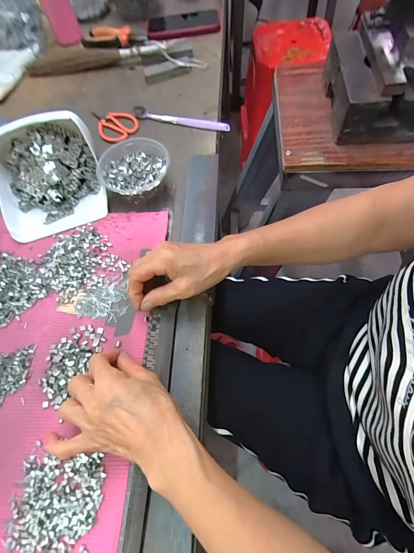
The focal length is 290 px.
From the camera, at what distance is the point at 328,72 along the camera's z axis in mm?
574

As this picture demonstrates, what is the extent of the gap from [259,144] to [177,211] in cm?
46.9

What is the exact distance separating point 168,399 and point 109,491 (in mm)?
119

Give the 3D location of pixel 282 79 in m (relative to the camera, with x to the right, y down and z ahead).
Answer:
(0.159, -0.418, 0.624)

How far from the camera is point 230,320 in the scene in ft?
1.835

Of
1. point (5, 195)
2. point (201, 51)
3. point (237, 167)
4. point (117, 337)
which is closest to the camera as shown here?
point (117, 337)

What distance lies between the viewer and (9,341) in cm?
37.3

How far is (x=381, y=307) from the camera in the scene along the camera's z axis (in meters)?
0.325

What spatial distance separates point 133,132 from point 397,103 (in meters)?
0.440

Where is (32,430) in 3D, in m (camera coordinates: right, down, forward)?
(-0.194, 0.171, 0.326)

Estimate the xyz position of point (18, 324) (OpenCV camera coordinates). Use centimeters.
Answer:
(-24.5, 6.2, 38.3)

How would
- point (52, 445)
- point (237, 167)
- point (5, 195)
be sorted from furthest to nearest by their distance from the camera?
point (237, 167)
point (5, 195)
point (52, 445)

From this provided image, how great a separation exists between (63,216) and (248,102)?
1067 millimetres

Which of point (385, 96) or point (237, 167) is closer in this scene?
point (385, 96)

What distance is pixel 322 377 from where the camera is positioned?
1.433 feet

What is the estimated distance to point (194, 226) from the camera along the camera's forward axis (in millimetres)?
434

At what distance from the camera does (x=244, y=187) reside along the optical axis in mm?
989

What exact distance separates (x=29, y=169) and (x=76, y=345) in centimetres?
28.1

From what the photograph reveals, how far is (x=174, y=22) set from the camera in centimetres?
74.3

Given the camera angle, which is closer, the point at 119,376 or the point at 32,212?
the point at 119,376

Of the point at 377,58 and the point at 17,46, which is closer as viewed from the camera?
the point at 377,58

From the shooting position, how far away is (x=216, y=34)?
64.2 centimetres

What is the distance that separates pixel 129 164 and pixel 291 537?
487mm
